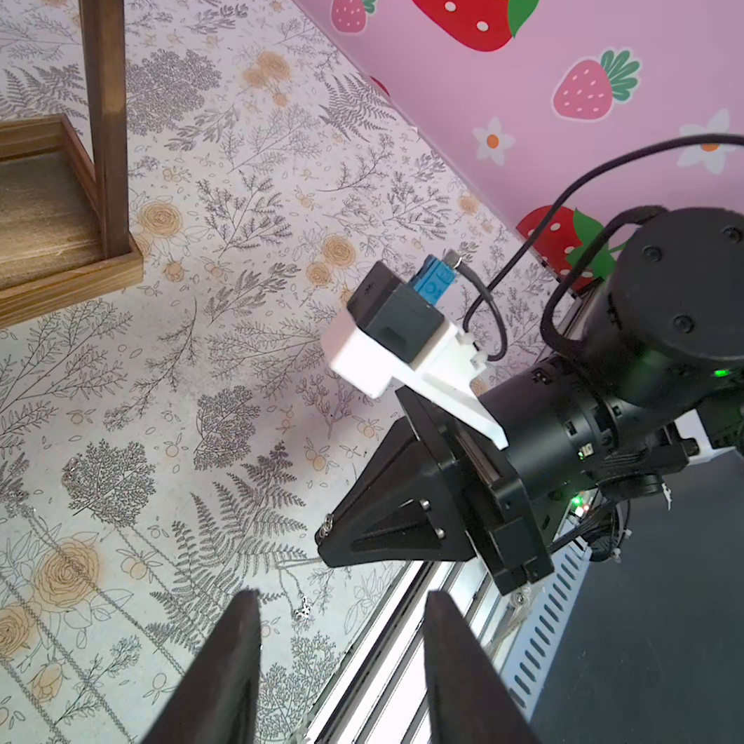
(1) Side offset from my fingertips to the pendant at pixel <302, 611>?
1: left: 3.9 cm
2: right: 3.9 cm
Solution: 1
(2) fingertips to the pendant at pixel <302, 611>, forward component along the tool axis only?
1: 17.0 cm
2: 10.3 cm
Solution: 1
